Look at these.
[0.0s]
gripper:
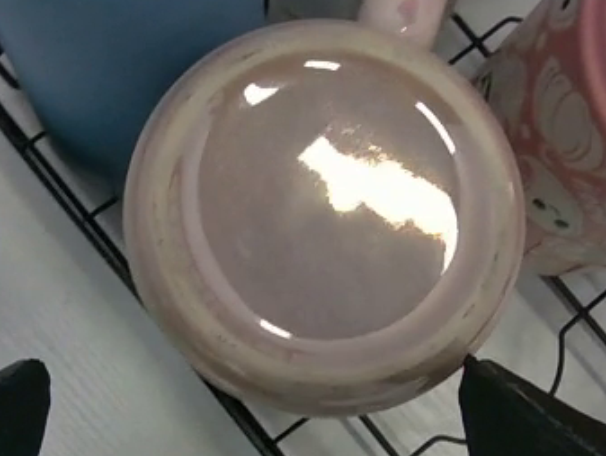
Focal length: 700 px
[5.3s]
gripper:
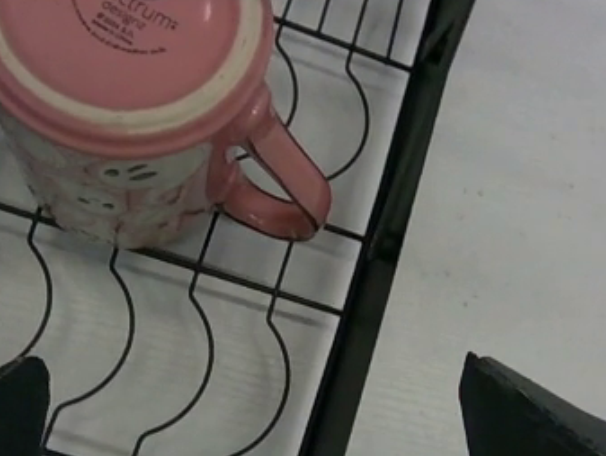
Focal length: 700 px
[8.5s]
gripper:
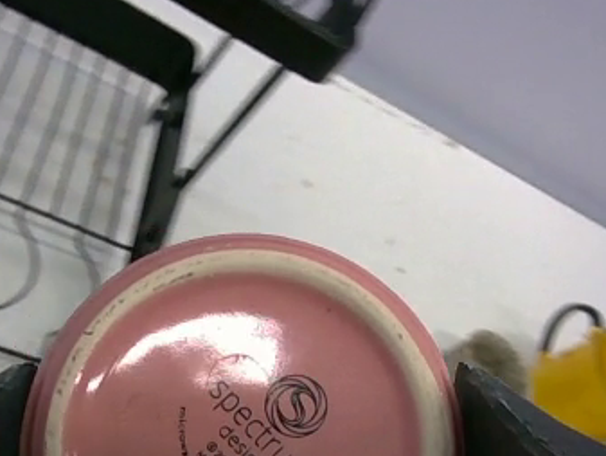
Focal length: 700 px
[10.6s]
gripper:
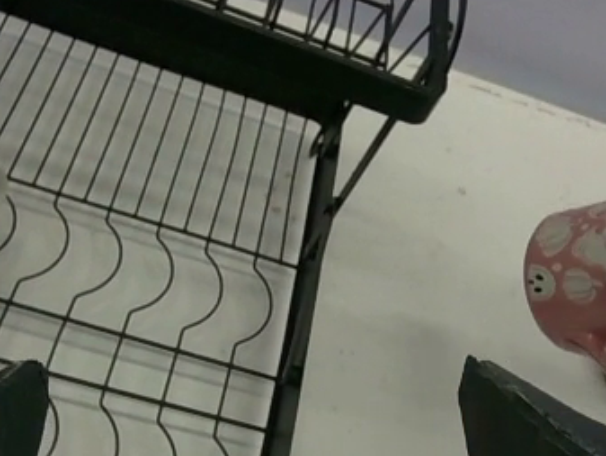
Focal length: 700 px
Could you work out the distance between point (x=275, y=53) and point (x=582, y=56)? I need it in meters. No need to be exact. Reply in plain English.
Straight line: 0.54 m.
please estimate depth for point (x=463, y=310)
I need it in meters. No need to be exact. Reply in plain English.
It's 0.55 m away.
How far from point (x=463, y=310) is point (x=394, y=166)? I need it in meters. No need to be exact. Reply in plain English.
Just about 0.14 m.
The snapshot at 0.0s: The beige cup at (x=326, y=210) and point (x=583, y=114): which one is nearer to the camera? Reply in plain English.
Pretty sure it's the beige cup at (x=326, y=210).
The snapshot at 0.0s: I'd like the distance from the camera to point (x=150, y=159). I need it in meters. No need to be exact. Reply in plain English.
About 0.14 m.
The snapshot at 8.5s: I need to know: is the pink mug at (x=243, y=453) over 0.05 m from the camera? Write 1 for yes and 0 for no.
1
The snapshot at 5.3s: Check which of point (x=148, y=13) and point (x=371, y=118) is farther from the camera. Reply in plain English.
The more distant is point (x=371, y=118).
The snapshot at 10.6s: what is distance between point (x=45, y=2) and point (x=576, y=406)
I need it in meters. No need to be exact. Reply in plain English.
Just about 0.50 m.
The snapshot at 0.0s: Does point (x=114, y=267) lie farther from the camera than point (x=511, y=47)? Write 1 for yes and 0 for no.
1
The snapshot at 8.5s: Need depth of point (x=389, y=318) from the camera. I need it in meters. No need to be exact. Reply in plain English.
Depth: 0.13 m.
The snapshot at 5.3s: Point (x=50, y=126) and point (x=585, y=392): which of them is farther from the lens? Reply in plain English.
Point (x=585, y=392) is further.
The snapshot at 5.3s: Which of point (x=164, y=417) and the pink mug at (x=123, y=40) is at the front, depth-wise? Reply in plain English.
The pink mug at (x=123, y=40) is nearer.
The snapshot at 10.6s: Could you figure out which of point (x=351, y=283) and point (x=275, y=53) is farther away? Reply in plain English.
Point (x=351, y=283), it's more distant.
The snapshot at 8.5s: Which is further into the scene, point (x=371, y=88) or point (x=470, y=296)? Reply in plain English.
Point (x=371, y=88), I'd say.
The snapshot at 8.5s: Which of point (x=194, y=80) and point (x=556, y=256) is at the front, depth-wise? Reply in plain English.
Point (x=194, y=80) is closest.
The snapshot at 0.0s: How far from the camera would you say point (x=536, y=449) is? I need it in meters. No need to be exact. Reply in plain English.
That's 0.10 m.
